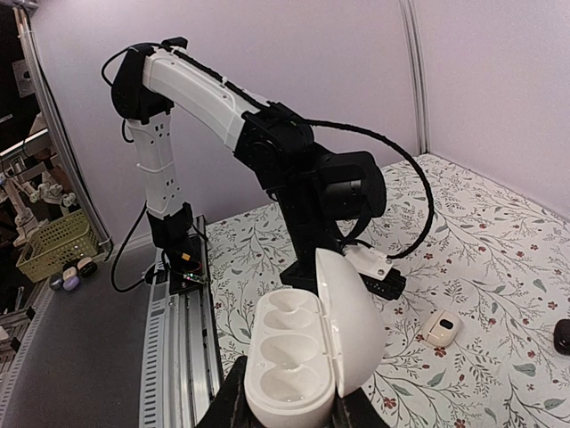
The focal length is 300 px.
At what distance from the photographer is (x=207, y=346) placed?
0.433 meters

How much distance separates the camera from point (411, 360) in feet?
1.087

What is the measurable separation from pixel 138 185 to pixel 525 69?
0.973m

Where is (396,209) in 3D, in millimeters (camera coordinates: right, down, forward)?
(245, -7, 642)

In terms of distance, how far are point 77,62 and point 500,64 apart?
100.1cm

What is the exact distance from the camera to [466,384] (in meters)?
0.276

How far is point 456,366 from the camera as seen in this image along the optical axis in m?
0.301

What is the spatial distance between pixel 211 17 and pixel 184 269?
23.14 inches

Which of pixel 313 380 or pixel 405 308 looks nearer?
pixel 313 380

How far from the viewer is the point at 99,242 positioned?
2.480 ft

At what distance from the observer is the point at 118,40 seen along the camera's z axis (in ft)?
1.878

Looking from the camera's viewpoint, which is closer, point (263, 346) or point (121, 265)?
point (263, 346)

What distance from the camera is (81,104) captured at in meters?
0.607

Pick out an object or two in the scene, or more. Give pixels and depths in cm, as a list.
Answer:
- basket (53, 251): 70.2 cm
- white charging case (298, 358): 7.7 cm

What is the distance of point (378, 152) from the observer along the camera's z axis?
89.1 centimetres

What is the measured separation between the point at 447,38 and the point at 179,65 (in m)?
0.696

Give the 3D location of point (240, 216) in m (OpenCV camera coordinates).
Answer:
(-0.117, 0.010, 0.784)

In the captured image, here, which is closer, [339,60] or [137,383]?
[137,383]
